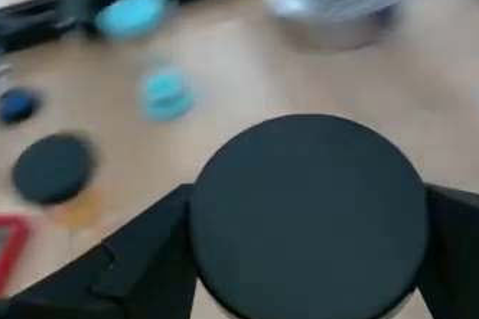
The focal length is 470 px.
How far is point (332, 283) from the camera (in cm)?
8.1
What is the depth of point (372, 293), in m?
0.080
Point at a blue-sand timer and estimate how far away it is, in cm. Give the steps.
Pixel: (309, 199)
Edges: (192, 250), (424, 250)
Size in the image = 424 − 192 = 232 px
Actual size ≈ 4.2 cm
Distance from the camera = focal length × actual size ÷ size in the image = 470 × 4.2 ÷ 232 = 8.5 cm
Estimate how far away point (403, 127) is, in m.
0.359
